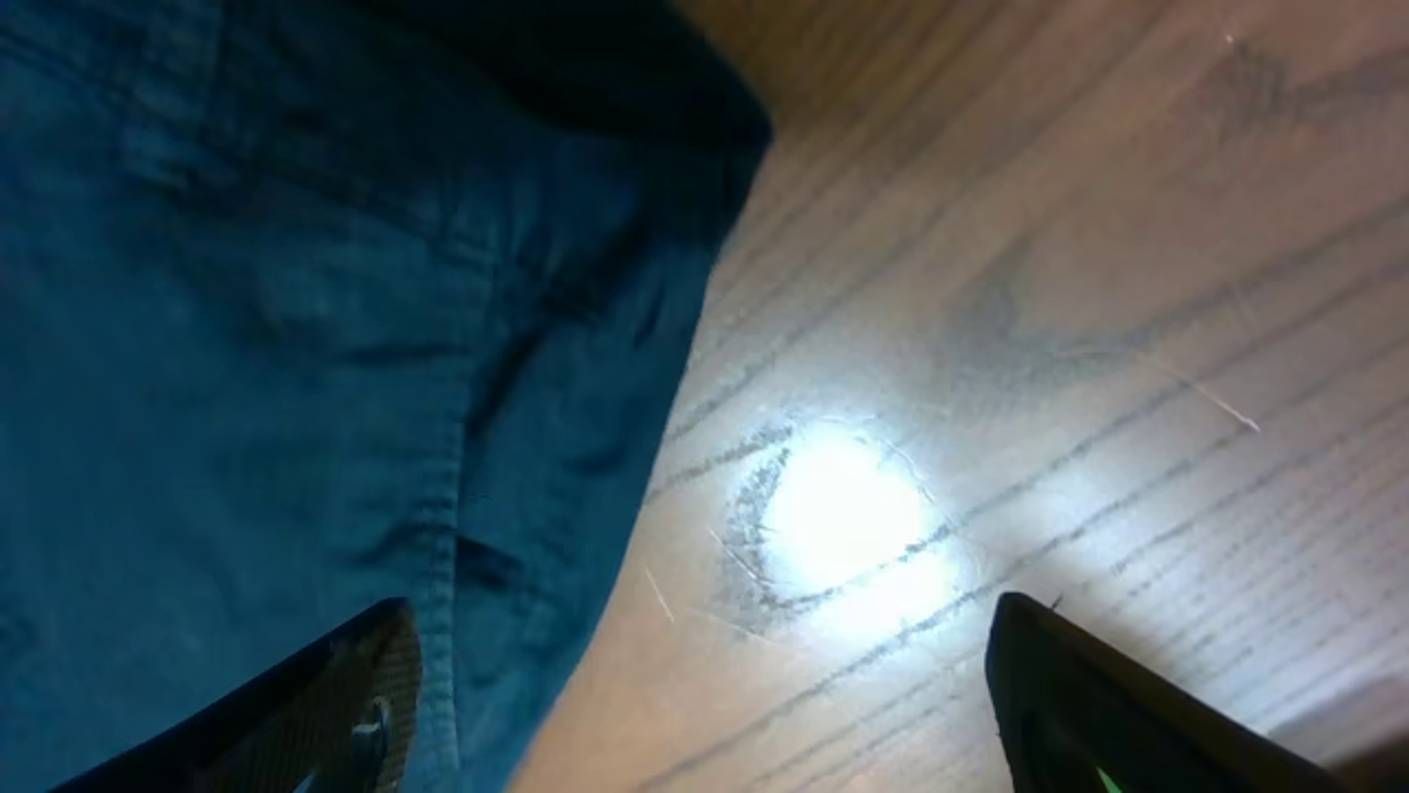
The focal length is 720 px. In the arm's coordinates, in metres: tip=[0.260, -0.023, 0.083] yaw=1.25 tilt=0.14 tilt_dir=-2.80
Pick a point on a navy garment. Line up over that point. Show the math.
Navy garment: pixel (368, 208)
Where the gripper would land: (731, 409)
Gap right in the picture ≈ -0.088 m
Gap up in the picture ≈ 0.051 m
Picture right, in the arm's axes = (cos(yaw), sin(yaw)) = (cos(1.25), sin(1.25)) = (0.315, 0.949)
Picture up, in the arm's axes = (-sin(yaw), cos(yaw)) = (-0.949, 0.315)
Move = gap right * picture right + gap up * picture up = -0.088 * (0.315, 0.949) + 0.051 * (-0.949, 0.315) = (-0.076, -0.067) m
New position = tip + move = (0.260, -0.023) + (-0.076, -0.067) = (0.184, -0.090) m
Length of the move = sqrt((-0.076)^2 + (-0.067)^2) = 0.101 m
Lined up before the move (within 0.02 m)? 0.101 >= 0.02, so no
